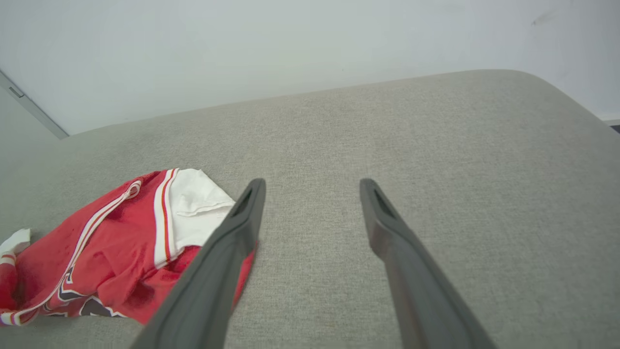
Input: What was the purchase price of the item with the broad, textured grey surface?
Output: The photograph does not reveal its price.
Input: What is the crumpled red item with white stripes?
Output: A garment
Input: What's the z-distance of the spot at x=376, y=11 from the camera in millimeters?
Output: 491 millimeters
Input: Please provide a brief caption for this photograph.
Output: Crumpled red and white garment on a grey surface
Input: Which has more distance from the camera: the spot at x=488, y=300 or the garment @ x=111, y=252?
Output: the garment @ x=111, y=252
